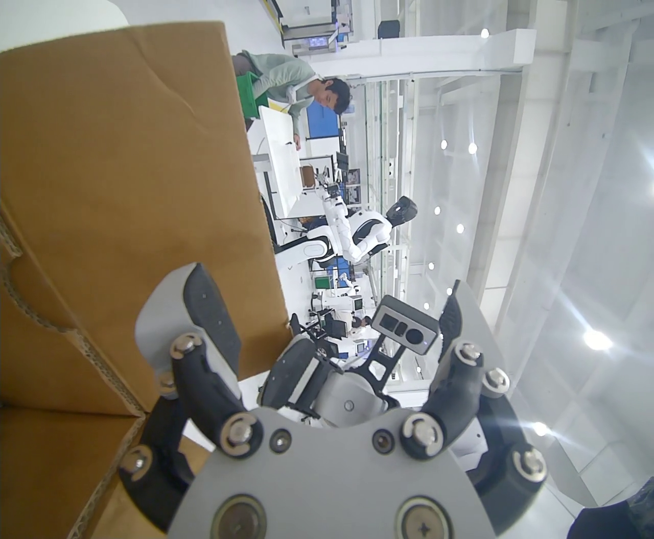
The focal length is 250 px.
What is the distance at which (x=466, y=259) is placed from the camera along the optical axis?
6.977 metres

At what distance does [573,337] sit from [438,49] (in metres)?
6.832

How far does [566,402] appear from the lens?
14.529ft

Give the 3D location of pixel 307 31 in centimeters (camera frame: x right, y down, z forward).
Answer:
(-54.9, -487.6, 474.4)

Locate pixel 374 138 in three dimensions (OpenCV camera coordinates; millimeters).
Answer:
(1222, -3947, 7261)

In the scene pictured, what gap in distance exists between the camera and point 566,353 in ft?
14.869

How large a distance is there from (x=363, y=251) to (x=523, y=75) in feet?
23.507

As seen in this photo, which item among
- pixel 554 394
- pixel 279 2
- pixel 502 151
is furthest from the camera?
pixel 502 151

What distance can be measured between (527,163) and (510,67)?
2.225m

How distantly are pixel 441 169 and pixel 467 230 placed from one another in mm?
1970

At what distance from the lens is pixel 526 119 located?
5501 millimetres

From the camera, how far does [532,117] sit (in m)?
5.461

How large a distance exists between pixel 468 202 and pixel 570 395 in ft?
16.732

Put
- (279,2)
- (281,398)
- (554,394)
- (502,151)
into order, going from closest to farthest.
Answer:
(281,398) < (279,2) < (554,394) < (502,151)

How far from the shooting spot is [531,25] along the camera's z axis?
4.648 m

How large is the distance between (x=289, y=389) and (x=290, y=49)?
7.274 meters

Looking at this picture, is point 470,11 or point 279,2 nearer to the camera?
point 279,2

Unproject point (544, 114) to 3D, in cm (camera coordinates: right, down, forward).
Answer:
(501.2, -370.1, 539.2)

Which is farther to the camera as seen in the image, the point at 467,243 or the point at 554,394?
the point at 467,243

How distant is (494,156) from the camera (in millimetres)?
6572

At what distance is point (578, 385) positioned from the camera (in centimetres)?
424.0

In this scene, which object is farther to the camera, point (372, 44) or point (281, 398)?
point (372, 44)

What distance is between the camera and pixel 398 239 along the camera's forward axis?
7647 mm
